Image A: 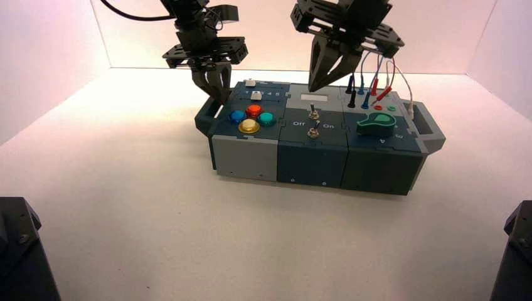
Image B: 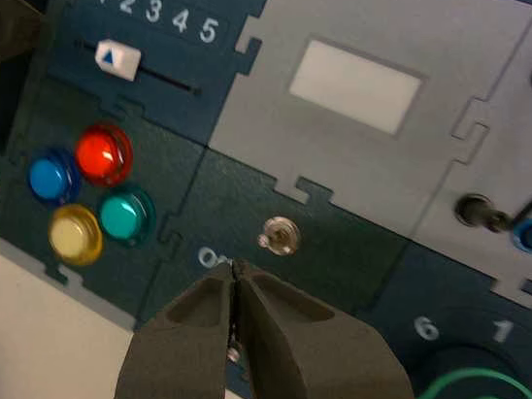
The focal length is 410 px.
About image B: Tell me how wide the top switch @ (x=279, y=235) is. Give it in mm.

19 mm

